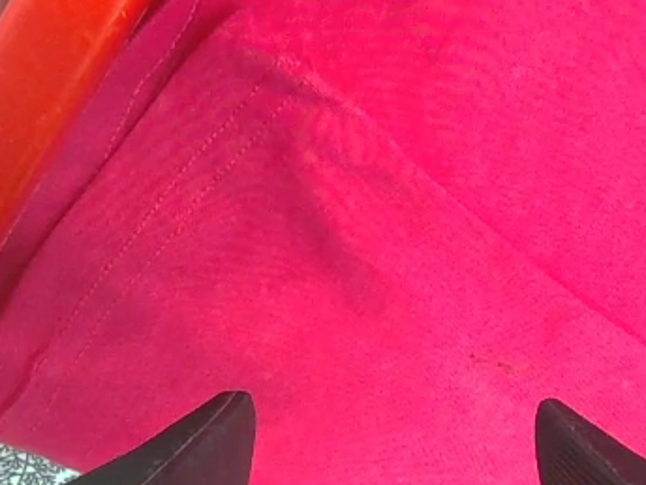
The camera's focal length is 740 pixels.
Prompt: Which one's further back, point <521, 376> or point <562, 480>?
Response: Point <521, 376> sits farther back.

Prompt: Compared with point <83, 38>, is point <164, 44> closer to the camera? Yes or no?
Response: No.

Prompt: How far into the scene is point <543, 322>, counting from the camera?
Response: Maybe 204 mm.

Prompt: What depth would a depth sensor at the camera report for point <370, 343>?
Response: It's 202 mm away.

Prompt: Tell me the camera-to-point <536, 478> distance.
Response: 215 mm from the camera.

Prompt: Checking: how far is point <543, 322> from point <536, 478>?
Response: It's about 51 mm.

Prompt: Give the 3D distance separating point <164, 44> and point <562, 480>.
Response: Just about 131 mm.

